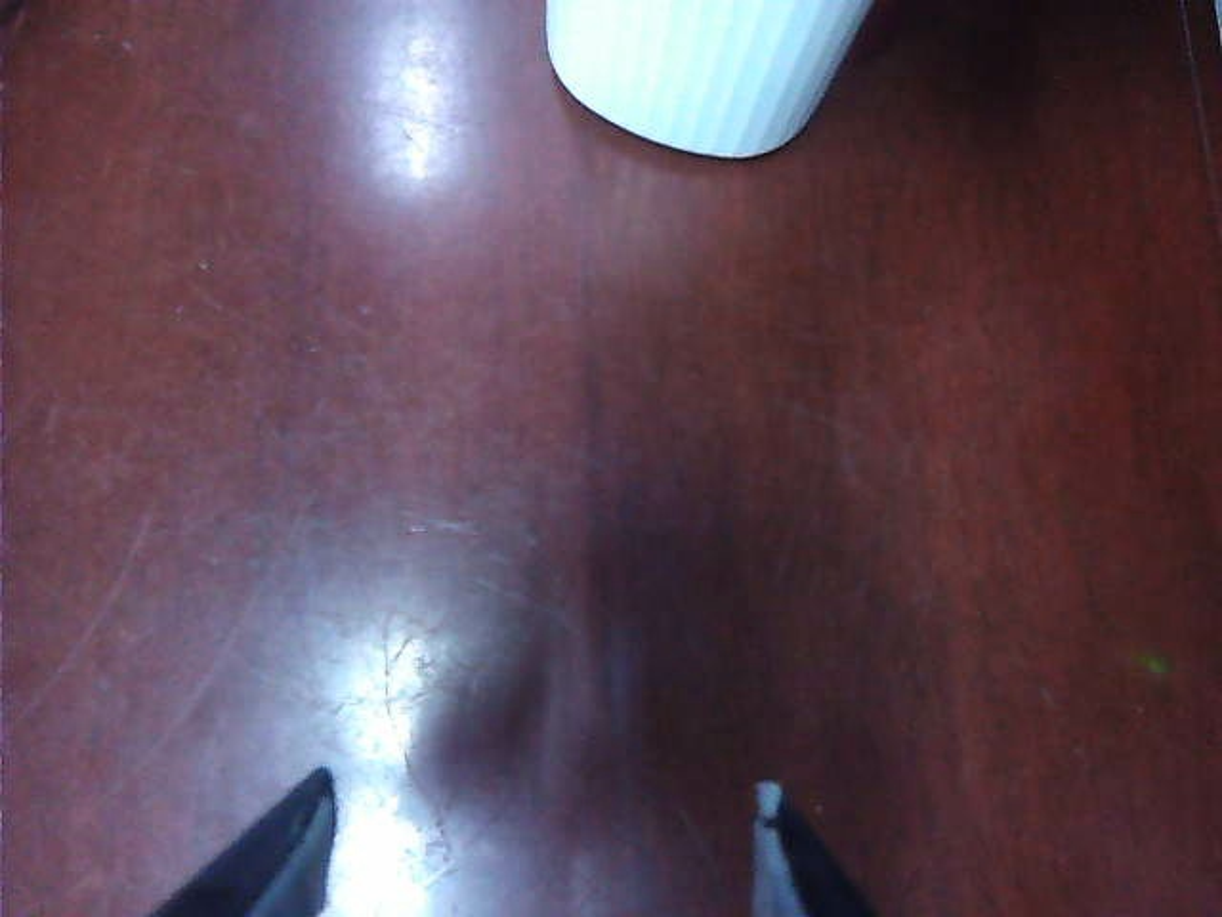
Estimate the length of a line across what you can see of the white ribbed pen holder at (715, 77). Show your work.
Actual span ≈ 7.6 cm
Edges: (560, 78), (831, 78)
Span in the image = 831 - 560 = 271 px
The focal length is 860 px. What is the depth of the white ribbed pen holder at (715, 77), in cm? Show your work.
Depth = focal length × actual span / span in the image = 860 × 7.6 / 271 = 24.1 cm
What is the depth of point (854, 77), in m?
0.271
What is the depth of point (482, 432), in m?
0.240
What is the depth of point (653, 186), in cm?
25.8
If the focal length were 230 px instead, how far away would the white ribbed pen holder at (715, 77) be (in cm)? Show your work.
Depth = focal length × actual span / span in the image = 230 × 7.6 / 271 = 6.5 cm
